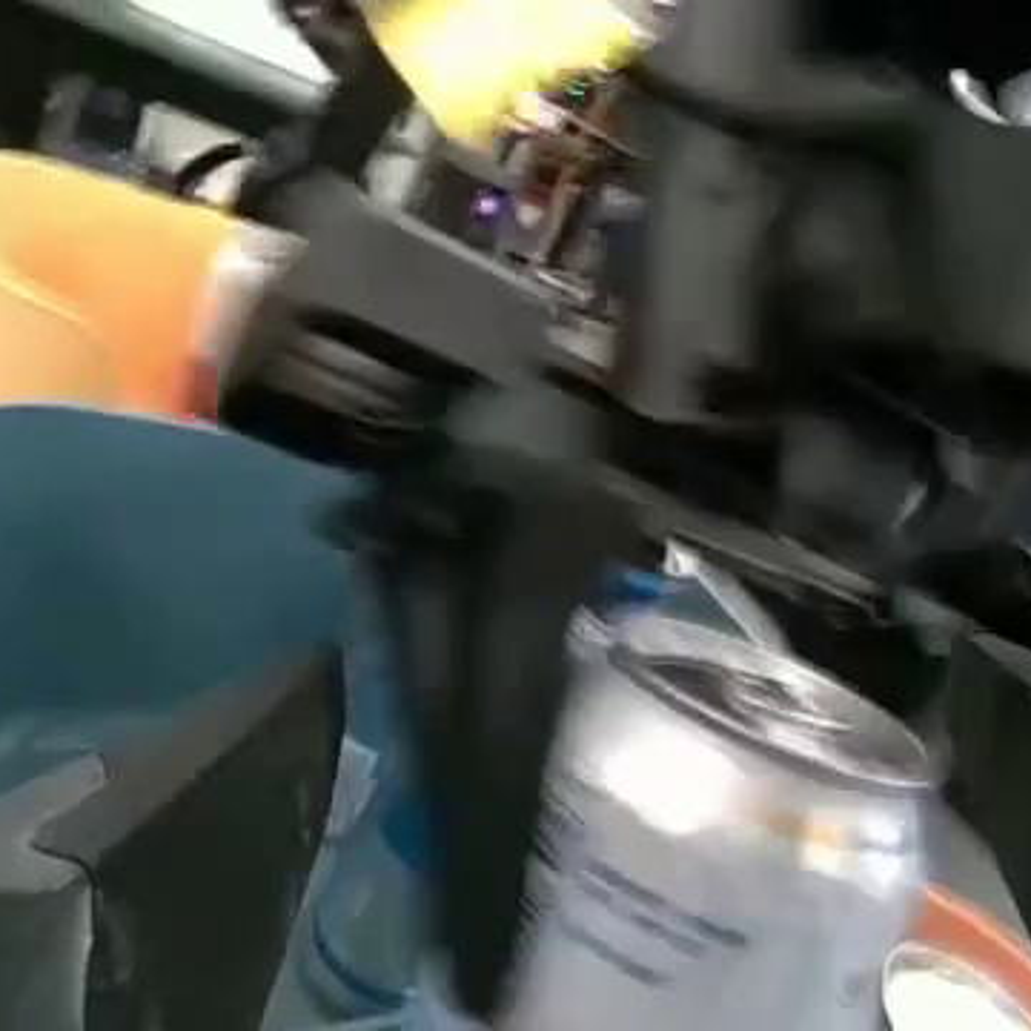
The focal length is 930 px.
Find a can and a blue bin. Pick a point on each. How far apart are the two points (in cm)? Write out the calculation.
Can: at (740, 783), depth ≈ 12.1 cm
Blue bin: at (110, 571), depth ≈ 30.1 cm
Difference across the image ≈ 16.8 cm
Depth difference = 30.1 − 12.1 = 18.0 cm
Straight-line distance = √(difference across the image² + depth difference²) = √(16.8² + 18.0²) = 24.6 cm
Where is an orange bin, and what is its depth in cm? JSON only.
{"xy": [84, 253], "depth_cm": 45.4}
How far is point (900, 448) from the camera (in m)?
0.164
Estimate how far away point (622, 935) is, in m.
0.121
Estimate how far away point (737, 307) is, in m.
0.156
